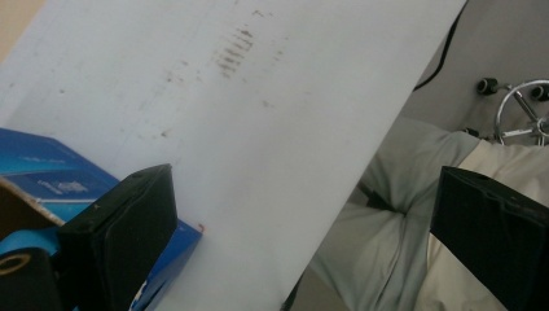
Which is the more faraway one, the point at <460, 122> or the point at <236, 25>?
point at <460, 122>
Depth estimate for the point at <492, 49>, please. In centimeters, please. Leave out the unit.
110.5
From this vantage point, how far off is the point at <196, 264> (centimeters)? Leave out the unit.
37.1
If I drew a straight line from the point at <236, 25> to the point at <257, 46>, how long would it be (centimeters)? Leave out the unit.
4.2
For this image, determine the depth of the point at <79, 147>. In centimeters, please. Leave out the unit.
38.0
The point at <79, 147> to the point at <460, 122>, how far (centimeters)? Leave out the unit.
121.9
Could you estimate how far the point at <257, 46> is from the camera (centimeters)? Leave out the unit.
39.2
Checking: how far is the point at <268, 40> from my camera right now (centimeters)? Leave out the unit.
39.2
